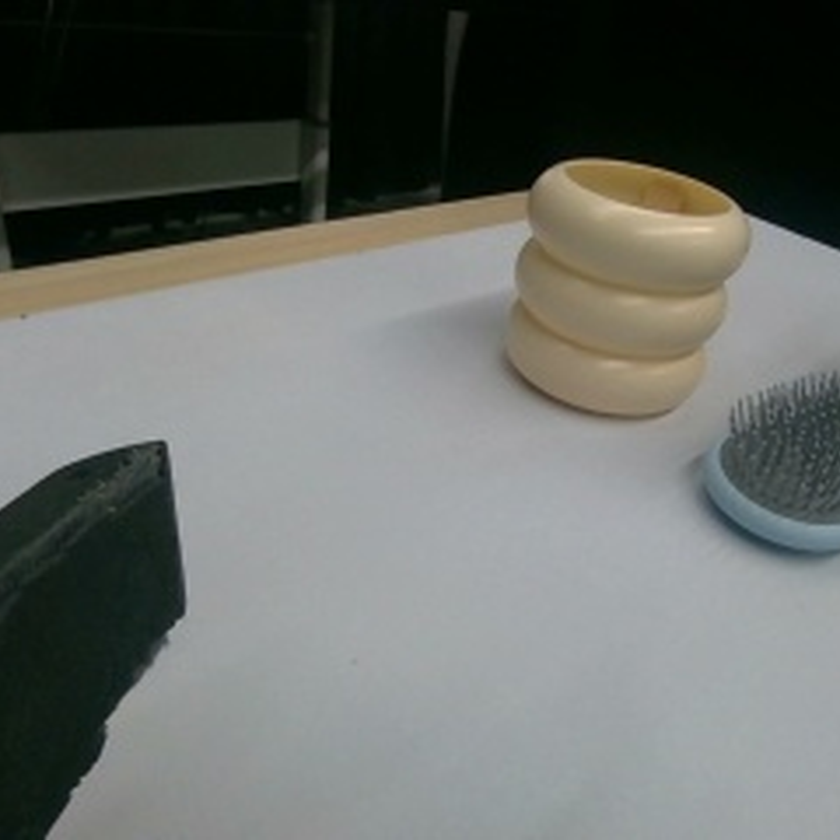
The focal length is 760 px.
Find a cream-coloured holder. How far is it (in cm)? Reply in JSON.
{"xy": [635, 250], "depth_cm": 31.5}
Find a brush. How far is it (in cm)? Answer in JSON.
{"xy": [824, 463], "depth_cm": 31.3}
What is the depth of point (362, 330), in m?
0.397
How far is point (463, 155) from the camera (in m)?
1.708
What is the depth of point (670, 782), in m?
0.212
